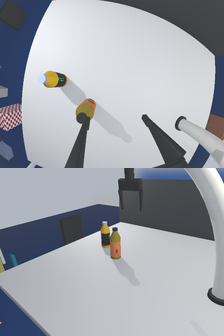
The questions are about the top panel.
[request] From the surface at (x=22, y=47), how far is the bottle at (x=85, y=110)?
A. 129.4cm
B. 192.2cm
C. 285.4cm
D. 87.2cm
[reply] B
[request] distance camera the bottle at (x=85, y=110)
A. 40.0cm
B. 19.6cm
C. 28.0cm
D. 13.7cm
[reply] C
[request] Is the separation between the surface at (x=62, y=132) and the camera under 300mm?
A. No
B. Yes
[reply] A
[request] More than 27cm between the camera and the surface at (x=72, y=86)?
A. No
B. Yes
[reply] B
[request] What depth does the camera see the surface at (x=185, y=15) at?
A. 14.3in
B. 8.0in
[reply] A
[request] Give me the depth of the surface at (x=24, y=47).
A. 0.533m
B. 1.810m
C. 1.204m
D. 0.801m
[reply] C
